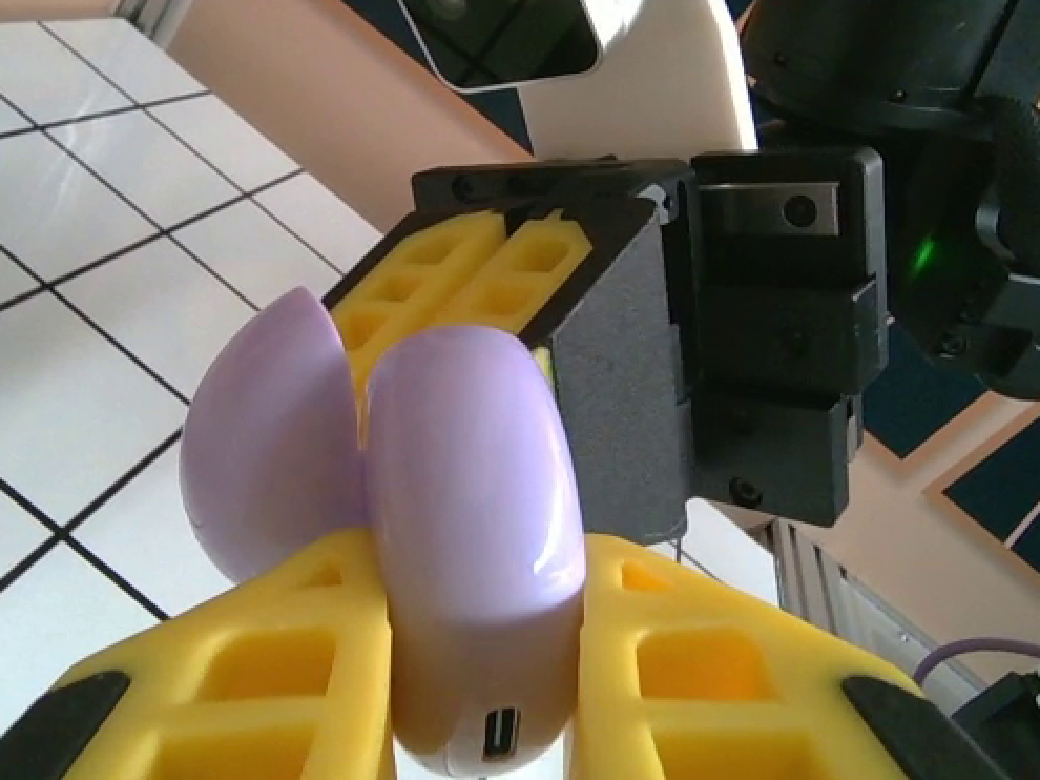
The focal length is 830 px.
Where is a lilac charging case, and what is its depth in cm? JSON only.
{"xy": [469, 476], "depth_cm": 7.6}
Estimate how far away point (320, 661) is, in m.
0.07
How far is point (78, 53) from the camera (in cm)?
59.4
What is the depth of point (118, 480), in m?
0.35
